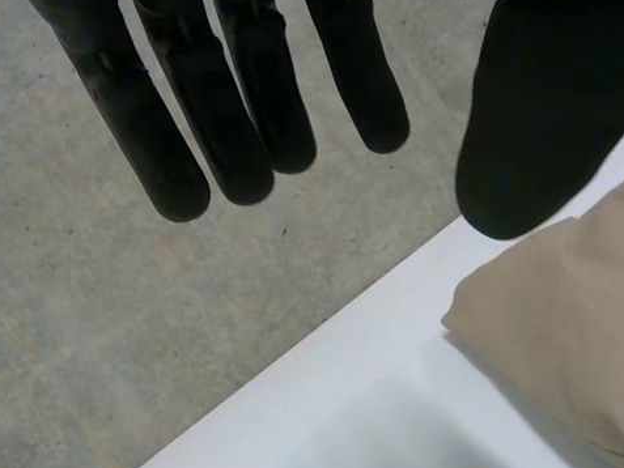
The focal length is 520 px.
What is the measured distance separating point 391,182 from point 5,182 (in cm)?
35.9

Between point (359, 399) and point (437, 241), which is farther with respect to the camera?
point (437, 241)

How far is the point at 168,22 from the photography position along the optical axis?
0.408 feet

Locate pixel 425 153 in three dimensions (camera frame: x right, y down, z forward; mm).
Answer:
(120, -85, 537)

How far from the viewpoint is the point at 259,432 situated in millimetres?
413

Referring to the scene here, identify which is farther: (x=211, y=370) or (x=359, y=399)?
(x=211, y=370)

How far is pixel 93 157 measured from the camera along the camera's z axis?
463mm

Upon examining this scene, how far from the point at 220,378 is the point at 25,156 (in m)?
0.27

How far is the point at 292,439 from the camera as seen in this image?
1.223 ft

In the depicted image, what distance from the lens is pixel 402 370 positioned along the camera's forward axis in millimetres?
363

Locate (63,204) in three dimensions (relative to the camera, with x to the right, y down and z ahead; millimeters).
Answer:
(-222, -26, 462)

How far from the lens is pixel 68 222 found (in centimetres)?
46.4

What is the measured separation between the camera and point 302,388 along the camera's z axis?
42.9 cm

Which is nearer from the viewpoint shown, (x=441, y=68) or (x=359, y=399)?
(x=359, y=399)

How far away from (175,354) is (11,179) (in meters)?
0.22

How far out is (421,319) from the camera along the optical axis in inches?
16.03

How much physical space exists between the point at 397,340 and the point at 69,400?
0.31 meters

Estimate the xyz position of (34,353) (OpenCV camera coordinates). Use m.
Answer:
(-0.250, 0.108, 0.470)

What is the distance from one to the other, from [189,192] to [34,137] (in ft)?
1.31

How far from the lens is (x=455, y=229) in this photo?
521 millimetres

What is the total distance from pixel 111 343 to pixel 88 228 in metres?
0.11
